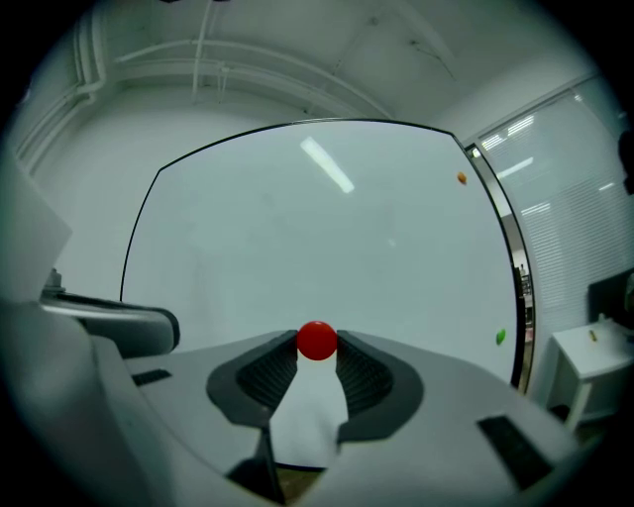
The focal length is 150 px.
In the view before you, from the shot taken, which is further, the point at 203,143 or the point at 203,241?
the point at 203,143

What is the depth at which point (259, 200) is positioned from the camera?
297 millimetres

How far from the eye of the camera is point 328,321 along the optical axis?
225mm

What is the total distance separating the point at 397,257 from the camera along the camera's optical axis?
9.63 inches

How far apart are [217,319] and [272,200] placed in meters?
0.259

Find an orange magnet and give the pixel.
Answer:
(462,178)

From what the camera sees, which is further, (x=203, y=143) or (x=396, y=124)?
(x=203, y=143)

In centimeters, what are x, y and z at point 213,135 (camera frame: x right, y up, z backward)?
(-84.1, 96.3, -85.9)

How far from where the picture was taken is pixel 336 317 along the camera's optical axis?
226 mm

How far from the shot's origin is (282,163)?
324 mm

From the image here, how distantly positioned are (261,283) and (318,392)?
20.9 cm

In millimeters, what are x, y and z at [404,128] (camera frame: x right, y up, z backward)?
(274, 402, -349)

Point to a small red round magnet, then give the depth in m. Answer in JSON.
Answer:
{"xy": [317, 341], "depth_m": 0.100}

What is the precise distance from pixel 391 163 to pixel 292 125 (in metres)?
0.325

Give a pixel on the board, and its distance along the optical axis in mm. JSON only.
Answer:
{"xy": [327, 248], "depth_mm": 258}

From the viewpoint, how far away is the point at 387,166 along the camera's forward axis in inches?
11.92

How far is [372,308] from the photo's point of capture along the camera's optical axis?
22.5 centimetres

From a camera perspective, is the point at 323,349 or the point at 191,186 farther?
the point at 191,186

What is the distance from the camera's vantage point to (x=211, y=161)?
14.18 inches

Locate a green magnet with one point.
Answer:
(499,337)

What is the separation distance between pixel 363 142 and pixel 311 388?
550 millimetres
